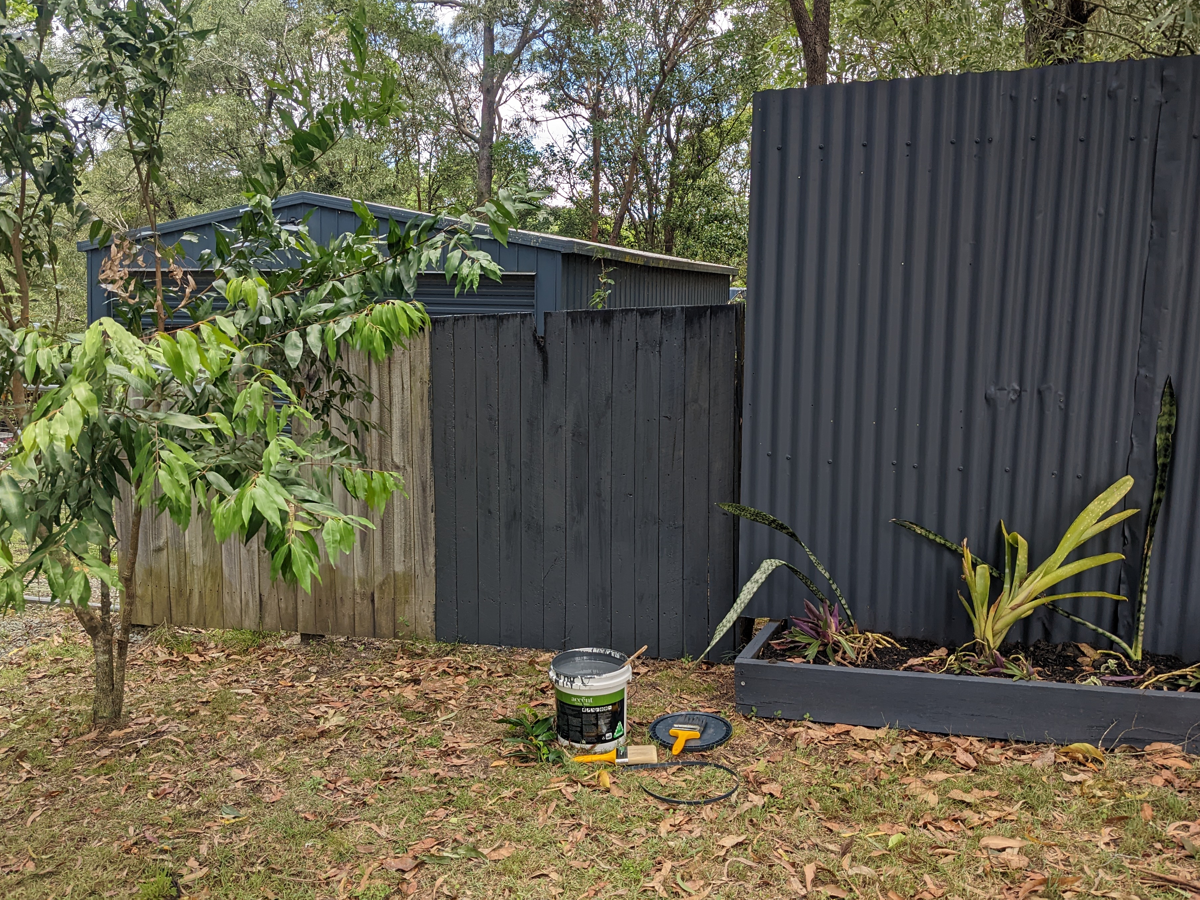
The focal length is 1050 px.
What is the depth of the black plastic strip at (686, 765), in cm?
308.8
